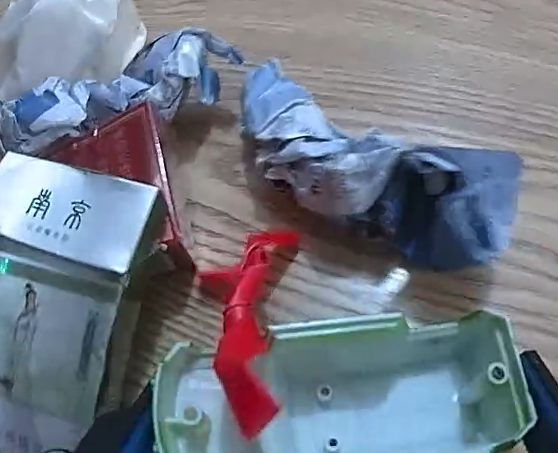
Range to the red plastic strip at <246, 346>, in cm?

9.8 centimeters.

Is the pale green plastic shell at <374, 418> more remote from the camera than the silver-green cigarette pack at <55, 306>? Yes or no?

No.

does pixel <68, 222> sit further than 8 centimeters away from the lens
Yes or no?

Yes.

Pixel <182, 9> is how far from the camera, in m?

0.265 meters.

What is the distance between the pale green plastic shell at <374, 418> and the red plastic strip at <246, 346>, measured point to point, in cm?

3.0 centimeters.

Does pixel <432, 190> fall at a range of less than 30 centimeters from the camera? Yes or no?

Yes.

